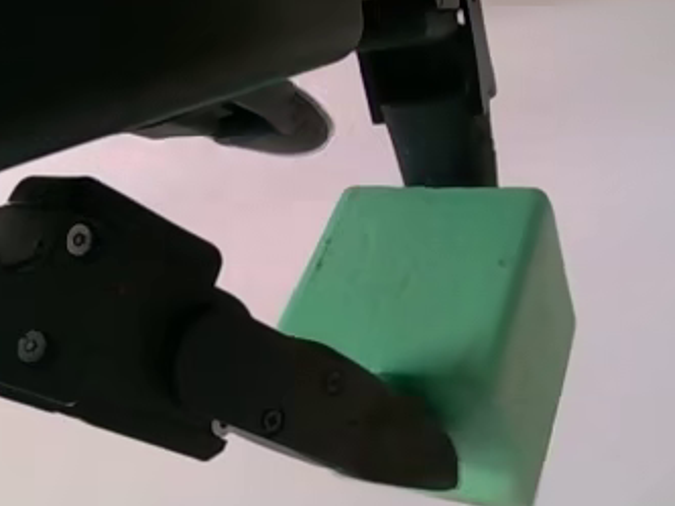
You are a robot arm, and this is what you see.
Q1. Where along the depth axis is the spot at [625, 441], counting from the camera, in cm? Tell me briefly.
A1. The spot at [625, 441] lies at roughly 25.9 cm from the camera.

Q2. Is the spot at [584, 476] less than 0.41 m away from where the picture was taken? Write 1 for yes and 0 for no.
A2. 1

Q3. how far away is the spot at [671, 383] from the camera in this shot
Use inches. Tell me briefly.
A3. The estimated depth of the spot at [671, 383] from the camera is 10.8 in.

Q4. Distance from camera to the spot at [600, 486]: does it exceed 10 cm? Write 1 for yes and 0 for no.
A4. 1

